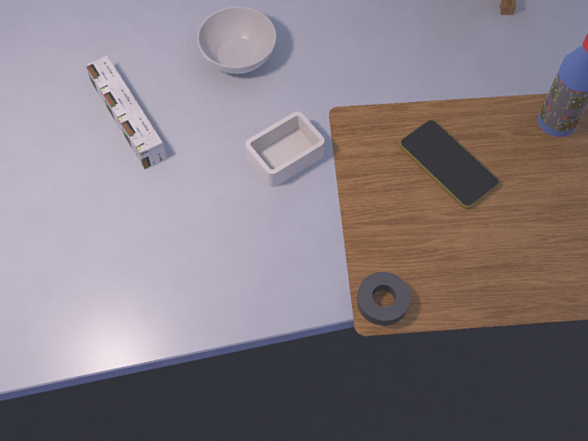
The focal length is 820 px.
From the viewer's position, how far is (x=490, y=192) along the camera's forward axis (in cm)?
118.6

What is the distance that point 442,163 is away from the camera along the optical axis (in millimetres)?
1207

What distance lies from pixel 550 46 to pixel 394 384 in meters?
0.999

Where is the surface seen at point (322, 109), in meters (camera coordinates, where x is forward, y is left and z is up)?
(1.263, -0.043, 0.170)

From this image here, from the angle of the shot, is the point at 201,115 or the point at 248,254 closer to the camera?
the point at 248,254

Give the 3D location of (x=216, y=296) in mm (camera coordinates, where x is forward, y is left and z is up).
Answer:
(1116, 105, -103)

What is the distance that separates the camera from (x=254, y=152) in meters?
1.182

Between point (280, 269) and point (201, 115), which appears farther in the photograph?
point (201, 115)

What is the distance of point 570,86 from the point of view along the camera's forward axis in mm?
1141

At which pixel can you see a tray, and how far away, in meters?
(285, 149), 1.225 meters

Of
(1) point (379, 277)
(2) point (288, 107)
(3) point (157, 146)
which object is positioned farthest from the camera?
(2) point (288, 107)

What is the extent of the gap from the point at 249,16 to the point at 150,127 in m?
0.260

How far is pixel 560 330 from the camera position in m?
2.100

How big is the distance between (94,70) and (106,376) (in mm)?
464

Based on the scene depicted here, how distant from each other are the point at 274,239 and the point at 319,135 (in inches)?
6.62

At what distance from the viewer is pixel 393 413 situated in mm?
1996

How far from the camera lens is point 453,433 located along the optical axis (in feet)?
6.479

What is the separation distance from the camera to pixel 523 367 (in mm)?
2053
